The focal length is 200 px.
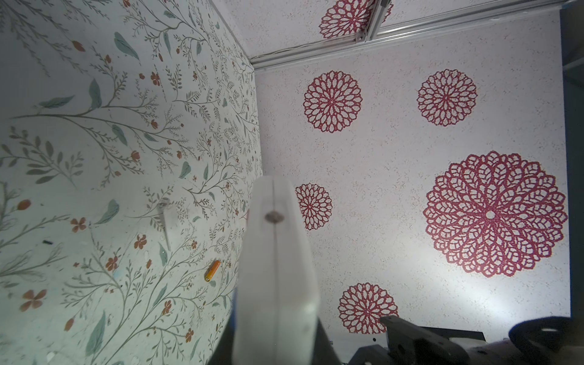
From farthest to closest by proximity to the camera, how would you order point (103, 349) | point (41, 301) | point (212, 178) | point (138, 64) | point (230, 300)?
point (230, 300)
point (212, 178)
point (138, 64)
point (103, 349)
point (41, 301)

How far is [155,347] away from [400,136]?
0.819m

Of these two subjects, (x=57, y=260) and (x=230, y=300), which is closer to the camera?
(x=57, y=260)

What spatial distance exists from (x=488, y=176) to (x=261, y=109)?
0.804m

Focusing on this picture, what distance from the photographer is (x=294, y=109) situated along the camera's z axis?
791 millimetres

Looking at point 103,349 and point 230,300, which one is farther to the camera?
point 230,300

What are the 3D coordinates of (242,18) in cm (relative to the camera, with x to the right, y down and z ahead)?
(-9.2, -43.7, 58.8)

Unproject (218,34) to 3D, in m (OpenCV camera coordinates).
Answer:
(-0.134, -0.325, 0.486)

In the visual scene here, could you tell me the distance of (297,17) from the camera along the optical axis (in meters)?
0.600

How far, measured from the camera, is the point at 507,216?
653mm

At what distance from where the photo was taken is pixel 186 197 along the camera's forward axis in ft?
1.071

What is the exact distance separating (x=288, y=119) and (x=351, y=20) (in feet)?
1.139

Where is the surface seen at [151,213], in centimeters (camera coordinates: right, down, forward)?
(-15.6, 3.9, 25.8)

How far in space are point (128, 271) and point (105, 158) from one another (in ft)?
0.377

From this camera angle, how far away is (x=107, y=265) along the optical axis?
20.2 centimetres

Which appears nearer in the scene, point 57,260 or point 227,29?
point 57,260

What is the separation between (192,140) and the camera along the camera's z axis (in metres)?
0.353

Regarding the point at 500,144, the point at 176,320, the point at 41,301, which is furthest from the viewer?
the point at 500,144

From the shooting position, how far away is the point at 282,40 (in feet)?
2.299

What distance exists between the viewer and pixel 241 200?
0.546 metres

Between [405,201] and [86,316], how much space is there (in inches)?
32.70

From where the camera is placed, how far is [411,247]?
0.723m

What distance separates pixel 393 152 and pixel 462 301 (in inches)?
20.88
